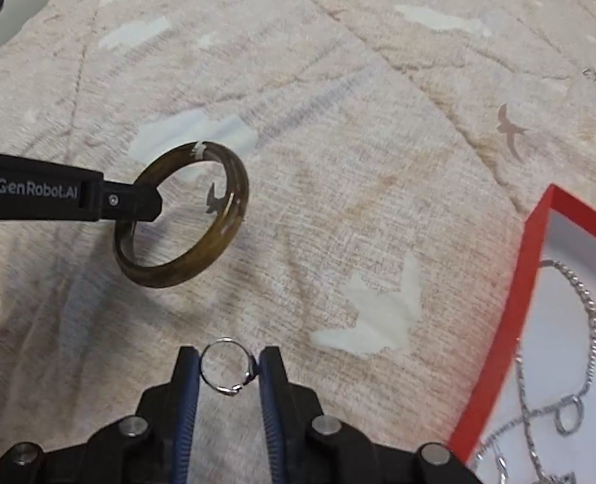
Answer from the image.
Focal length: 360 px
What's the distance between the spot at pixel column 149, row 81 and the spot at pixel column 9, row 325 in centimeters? 23.6cm.
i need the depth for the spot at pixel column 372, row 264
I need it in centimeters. 17.7cm.
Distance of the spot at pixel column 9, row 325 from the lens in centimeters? 17.0cm.
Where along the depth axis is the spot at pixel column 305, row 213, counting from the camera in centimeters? 19.5cm.
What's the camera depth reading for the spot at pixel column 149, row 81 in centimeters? 28.5cm.
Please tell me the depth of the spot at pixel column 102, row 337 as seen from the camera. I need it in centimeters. 16.5cm.
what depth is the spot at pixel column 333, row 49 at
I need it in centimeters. 29.4cm.
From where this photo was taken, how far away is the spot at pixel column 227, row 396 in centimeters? 15.1cm.
